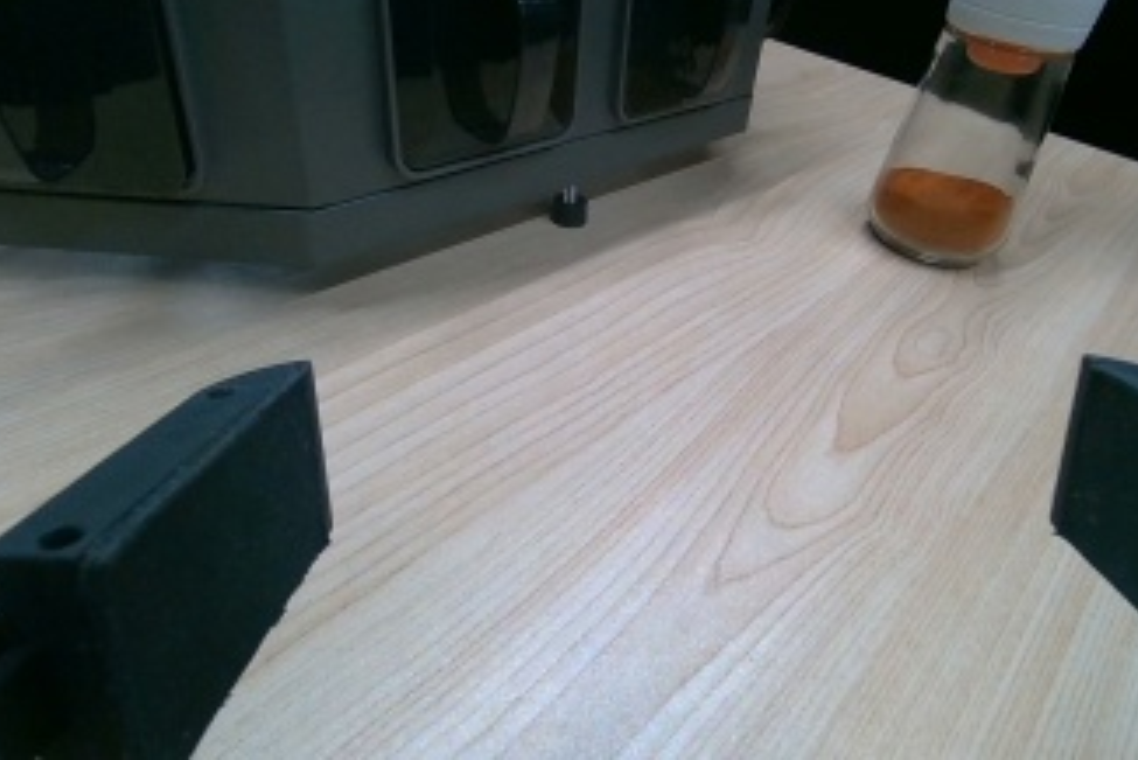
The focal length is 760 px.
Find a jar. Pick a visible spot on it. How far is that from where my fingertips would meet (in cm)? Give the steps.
Where the fingertips would meet: pixel (674, 391), depth ≈ 11.4 cm
Jar: pixel (996, 96), depth ≈ 30.0 cm
Forward = object depth − fingertip depth = 30.0 − 11.4 = 18.6 cm
Right of the fingertips ≈ 14.4 cm
Down from the fingertips ≈ -10.5 cm
Straight-line distance = √(forward² + right² + down²) = √(18.6² + 14.4² + (-10.5)²) = 25.8 cm
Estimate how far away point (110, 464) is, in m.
0.072
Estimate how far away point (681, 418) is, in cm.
23.7
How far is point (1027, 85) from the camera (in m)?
0.297
